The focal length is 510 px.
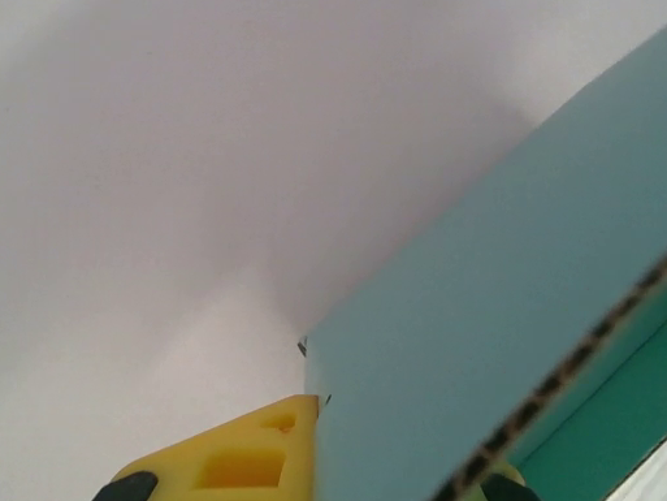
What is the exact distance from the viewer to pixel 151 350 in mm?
222

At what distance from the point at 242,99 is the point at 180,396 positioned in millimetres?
137

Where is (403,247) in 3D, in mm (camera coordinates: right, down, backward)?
(31, -1, -231)

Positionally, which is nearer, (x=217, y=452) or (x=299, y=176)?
(x=217, y=452)

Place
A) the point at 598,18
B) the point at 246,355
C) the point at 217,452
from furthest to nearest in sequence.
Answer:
1. the point at 598,18
2. the point at 246,355
3. the point at 217,452

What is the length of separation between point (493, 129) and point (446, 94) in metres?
0.028

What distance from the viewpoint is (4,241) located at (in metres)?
0.223

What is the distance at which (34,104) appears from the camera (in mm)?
230

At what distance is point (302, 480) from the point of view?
6.3 centimetres

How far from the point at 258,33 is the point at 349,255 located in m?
0.116

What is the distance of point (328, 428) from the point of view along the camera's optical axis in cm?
7.6

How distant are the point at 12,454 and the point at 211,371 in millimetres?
91

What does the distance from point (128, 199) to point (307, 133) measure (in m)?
0.088

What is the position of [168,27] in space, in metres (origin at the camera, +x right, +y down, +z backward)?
(-0.080, -0.107, -0.238)

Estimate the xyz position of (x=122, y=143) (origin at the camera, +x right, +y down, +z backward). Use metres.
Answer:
(-0.098, -0.049, -0.231)

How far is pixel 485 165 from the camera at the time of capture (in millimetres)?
239

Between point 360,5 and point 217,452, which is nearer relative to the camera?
point 217,452

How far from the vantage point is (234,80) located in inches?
9.33

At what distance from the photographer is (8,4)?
0.769ft

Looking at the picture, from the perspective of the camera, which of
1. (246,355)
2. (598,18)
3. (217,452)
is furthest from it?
(598,18)

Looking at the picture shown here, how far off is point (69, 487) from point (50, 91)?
17.7 centimetres

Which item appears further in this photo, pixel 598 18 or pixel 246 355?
pixel 598 18

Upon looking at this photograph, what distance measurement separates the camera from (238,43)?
23.9cm
